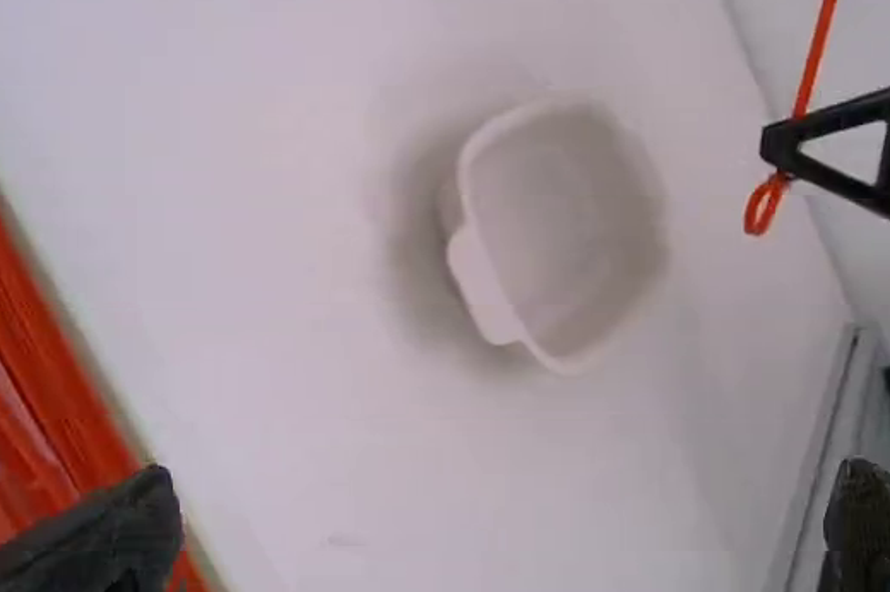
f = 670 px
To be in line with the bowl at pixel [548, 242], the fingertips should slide 2.9 cm to the right.
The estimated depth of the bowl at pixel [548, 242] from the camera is 43.8 cm.
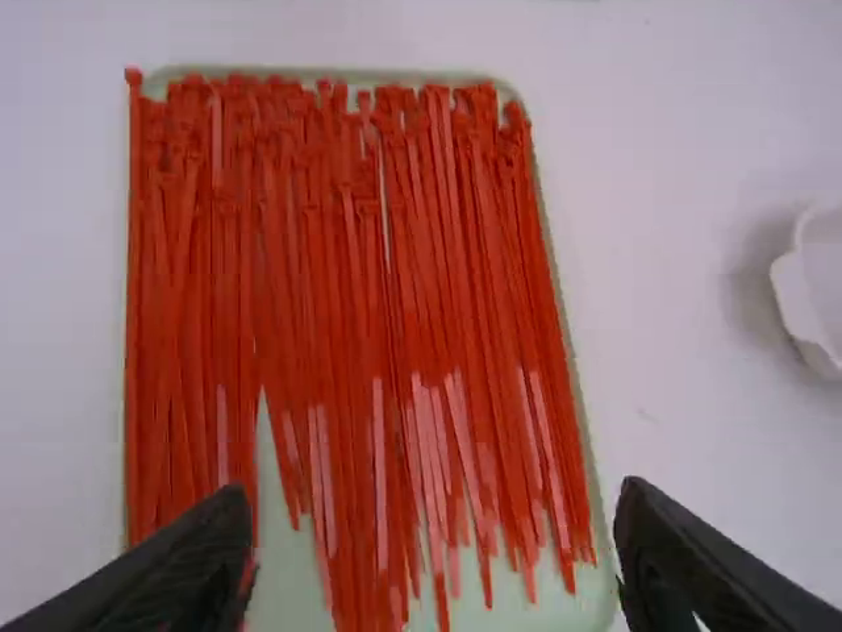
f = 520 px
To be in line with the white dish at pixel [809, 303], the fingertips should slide 24.9 cm to the right.
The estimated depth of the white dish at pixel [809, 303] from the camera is 33.6 cm.
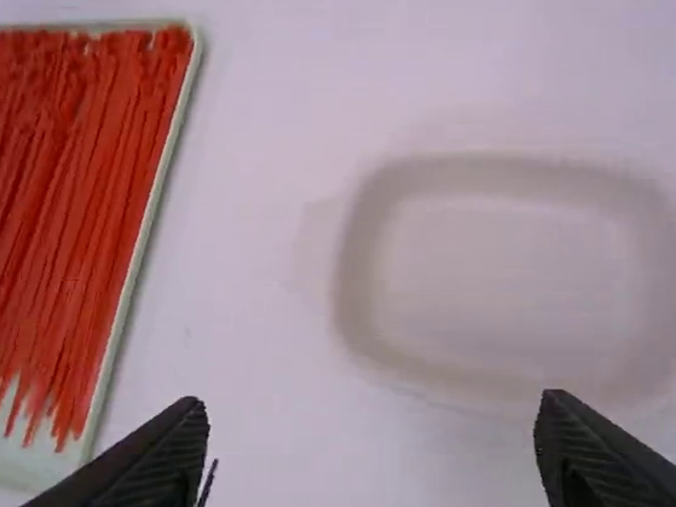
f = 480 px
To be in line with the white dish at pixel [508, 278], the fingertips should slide 8.3 cm to the right.
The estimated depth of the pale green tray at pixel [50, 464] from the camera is 32.3 cm.
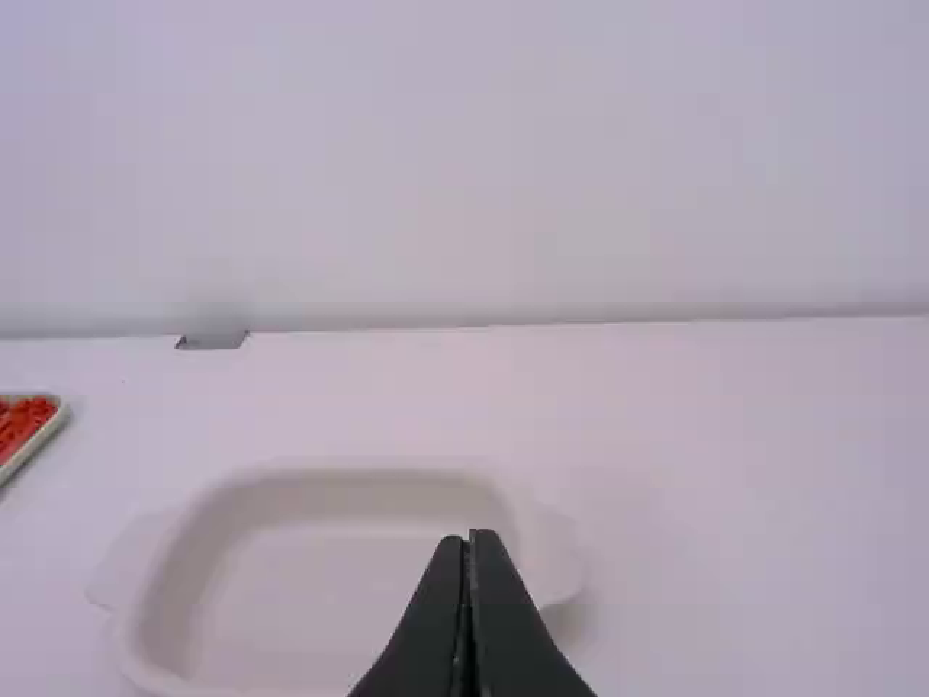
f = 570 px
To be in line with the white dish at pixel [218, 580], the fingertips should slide 14.2 cm to the left.
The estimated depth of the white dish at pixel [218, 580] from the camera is 32.1 cm.
